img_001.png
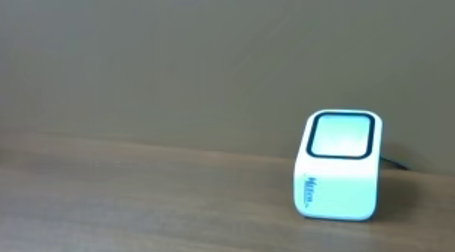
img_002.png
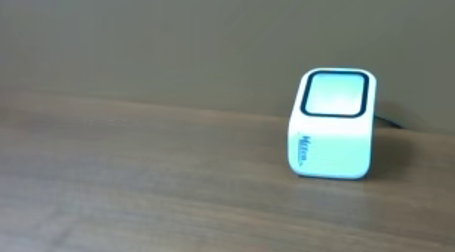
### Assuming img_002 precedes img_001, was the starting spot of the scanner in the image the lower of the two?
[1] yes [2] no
[2]

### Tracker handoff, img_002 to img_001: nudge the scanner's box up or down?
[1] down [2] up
[1]

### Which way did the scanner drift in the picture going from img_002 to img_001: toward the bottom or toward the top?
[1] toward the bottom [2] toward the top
[1]

